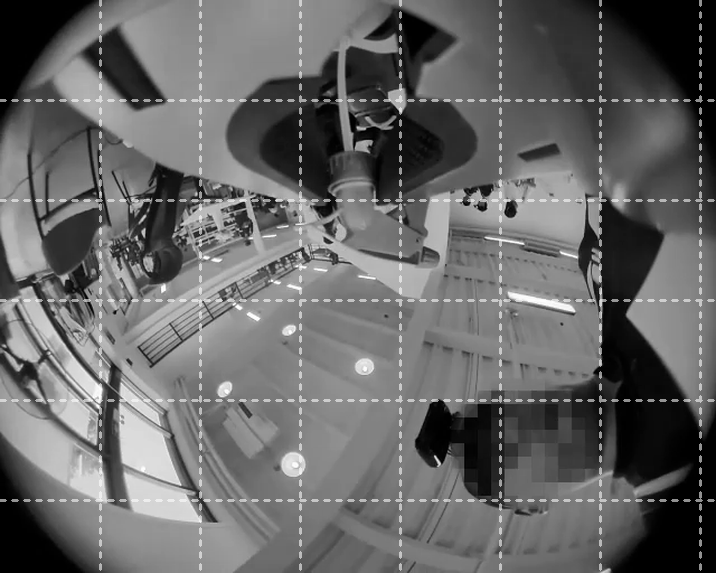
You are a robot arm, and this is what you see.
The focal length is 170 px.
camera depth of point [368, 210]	99 mm
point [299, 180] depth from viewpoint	73 mm
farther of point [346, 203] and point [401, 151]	point [346, 203]
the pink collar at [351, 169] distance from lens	90 mm
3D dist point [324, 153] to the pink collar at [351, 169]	22 mm
